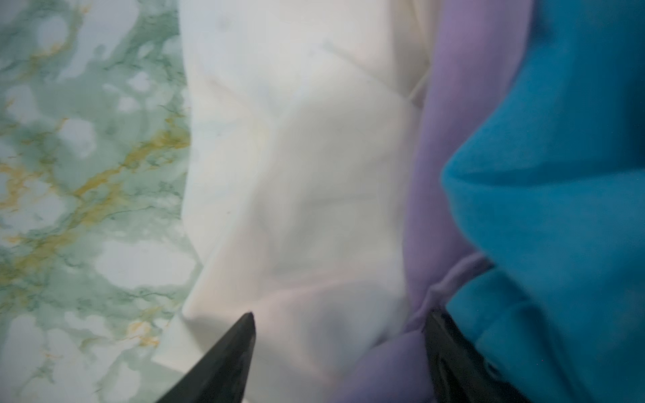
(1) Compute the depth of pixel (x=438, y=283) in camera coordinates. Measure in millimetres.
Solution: 89 millimetres
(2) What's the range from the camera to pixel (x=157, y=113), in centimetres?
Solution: 16.7 centimetres
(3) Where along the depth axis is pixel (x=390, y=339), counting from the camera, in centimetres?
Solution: 10.7 centimetres
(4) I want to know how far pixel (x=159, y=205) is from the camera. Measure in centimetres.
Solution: 17.1 centimetres
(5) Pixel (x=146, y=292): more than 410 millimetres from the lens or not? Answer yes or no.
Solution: no
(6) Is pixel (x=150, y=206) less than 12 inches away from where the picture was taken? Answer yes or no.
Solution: yes
